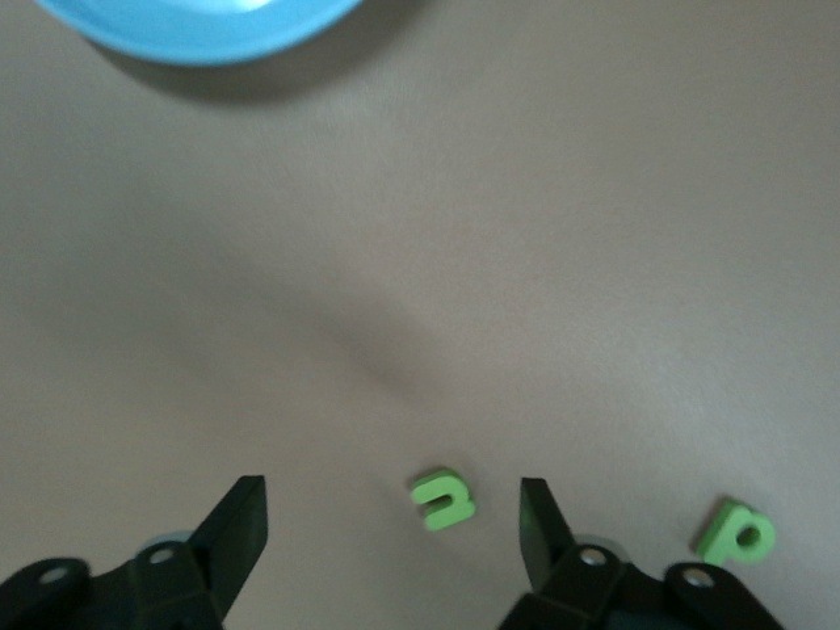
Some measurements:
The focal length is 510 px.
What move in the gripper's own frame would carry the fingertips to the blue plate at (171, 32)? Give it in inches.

Left: 3.5 inches, up: 6.8 inches and forward: 2.0 inches

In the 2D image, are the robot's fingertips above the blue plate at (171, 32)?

No

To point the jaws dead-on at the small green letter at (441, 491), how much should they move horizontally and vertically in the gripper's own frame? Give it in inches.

Right: 0.7 inches and down: 0.8 inches

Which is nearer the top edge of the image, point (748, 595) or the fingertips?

The fingertips

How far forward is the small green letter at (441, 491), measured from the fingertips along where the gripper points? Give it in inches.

About 2.5 inches

